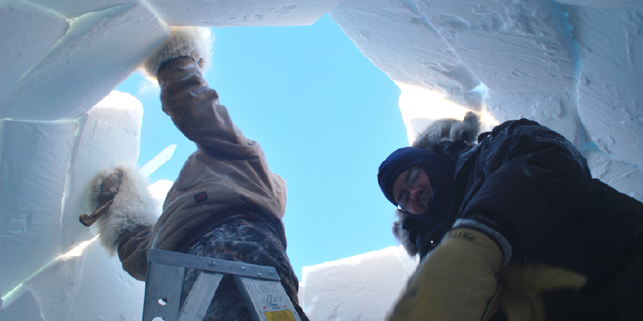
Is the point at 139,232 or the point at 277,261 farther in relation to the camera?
the point at 139,232

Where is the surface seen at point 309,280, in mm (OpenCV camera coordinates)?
(-109, 1055, 3072)

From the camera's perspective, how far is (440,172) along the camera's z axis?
123 centimetres

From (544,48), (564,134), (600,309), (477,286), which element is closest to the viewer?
(477,286)

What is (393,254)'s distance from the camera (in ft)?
10.4

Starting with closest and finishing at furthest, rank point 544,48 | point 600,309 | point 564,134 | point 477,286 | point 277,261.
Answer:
point 477,286 → point 600,309 → point 277,261 → point 544,48 → point 564,134

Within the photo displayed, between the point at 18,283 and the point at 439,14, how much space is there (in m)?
2.49

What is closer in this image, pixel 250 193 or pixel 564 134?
pixel 250 193

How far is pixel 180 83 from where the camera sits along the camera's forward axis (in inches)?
70.0

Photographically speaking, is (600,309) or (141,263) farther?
(141,263)

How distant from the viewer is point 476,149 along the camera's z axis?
107 centimetres

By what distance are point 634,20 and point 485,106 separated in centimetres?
98

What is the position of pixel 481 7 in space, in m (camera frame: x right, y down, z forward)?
(0.69, -0.66, 1.50)

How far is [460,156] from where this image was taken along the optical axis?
3.89 ft

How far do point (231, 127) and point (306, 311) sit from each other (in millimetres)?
1780

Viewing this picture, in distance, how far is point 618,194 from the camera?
879 mm

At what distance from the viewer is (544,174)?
0.73 m

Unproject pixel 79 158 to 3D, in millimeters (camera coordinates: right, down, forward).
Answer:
(-1405, -12, 2027)

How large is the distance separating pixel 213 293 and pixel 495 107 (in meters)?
1.87

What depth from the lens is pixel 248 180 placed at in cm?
154

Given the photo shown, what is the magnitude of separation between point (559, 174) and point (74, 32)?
1780 millimetres

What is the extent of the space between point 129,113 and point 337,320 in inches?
84.0

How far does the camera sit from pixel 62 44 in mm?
1449
